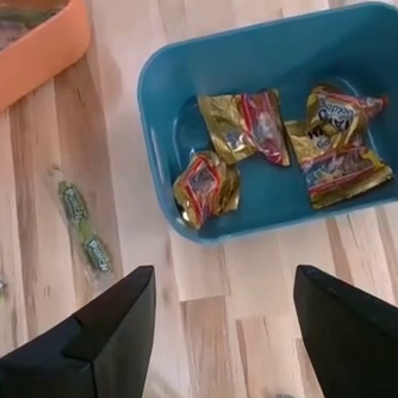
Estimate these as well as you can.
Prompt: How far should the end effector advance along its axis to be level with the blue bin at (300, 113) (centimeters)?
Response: 25.8

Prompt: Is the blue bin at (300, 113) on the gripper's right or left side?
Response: right

